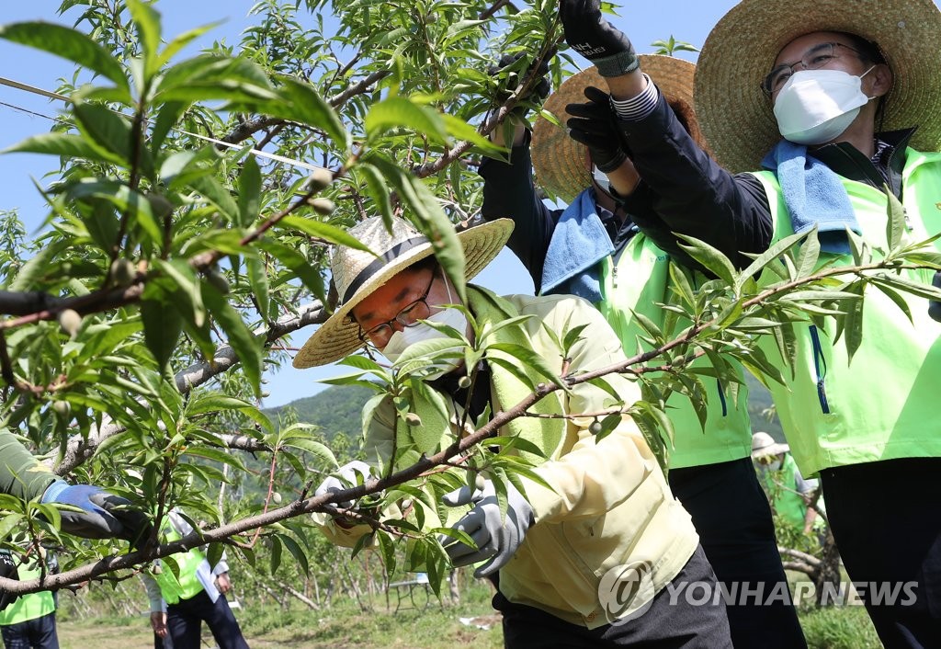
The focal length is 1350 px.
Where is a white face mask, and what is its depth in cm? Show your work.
Pixel: (819, 105)
Edges: (777, 124), (874, 66)
Apparent size = sqrt((874 - 777)^2 + (124 - 66)^2) = 113 px
Actual size: about 17.6 cm
Depth = focal length * actual size / apparent size = 1350 * 17.6 / 113 = 210.3 cm
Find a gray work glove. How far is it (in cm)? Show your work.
Pixel: (96, 512)
Edges: (44, 493), (150, 532)
Apparent size = sqrt((150 - 44)^2 + (532 - 493)^2) = 113 px
Actual size: about 15.4 cm
Depth = focal length * actual size / apparent size = 1350 * 15.4 / 113 = 184.0 cm
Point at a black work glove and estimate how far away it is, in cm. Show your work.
Pixel: (596, 129)
Edges: (584, 89), (613, 170)
Apparent size = sqrt((613 - 584)^2 + (170 - 89)^2) = 86 px
Actual size: about 12.9 cm
Depth = focal length * actual size / apparent size = 1350 * 12.9 / 86 = 202.5 cm
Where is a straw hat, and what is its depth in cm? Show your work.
Pixel: (384, 267)
Edges: (294, 359), (508, 219)
Apparent size = sqrt((508 - 294)^2 + (359 - 219)^2) = 256 px
Actual size: about 37.6 cm
Depth = focal length * actual size / apparent size = 1350 * 37.6 / 256 = 198.3 cm
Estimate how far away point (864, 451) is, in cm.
184.7
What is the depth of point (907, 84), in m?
2.202
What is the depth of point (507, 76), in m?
2.029
